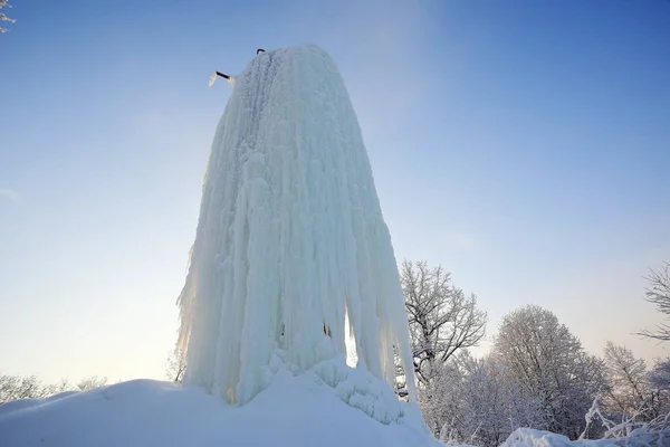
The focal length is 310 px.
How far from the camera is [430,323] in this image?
16484 millimetres

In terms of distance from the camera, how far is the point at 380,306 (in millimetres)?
4289

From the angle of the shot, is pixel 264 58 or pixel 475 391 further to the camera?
pixel 475 391

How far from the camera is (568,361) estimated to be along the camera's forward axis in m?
20.5

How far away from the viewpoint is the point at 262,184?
4.04 m

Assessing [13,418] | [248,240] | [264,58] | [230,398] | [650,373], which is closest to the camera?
[13,418]

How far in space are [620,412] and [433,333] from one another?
1426 cm

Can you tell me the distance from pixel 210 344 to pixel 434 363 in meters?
13.8

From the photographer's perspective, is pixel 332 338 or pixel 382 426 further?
pixel 332 338

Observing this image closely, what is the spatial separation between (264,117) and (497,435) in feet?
48.5

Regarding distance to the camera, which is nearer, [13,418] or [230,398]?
[13,418]

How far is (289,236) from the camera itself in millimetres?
3852

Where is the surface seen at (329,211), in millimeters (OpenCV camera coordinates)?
(-66, -153, 4102)

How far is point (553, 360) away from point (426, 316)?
1094 cm

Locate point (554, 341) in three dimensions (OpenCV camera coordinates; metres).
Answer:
(14.85, 7.98, 21.23)

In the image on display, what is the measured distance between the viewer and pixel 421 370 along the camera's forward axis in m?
15.1

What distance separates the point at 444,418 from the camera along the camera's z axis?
13047 mm

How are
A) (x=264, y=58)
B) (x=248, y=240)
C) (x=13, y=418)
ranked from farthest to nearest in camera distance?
(x=264, y=58)
(x=248, y=240)
(x=13, y=418)

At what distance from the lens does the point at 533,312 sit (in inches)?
924

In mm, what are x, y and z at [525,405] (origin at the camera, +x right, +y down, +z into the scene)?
(8735, 8325, 14391)

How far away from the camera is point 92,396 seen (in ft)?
8.73

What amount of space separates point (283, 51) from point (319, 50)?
2.18ft

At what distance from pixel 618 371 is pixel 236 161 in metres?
31.4
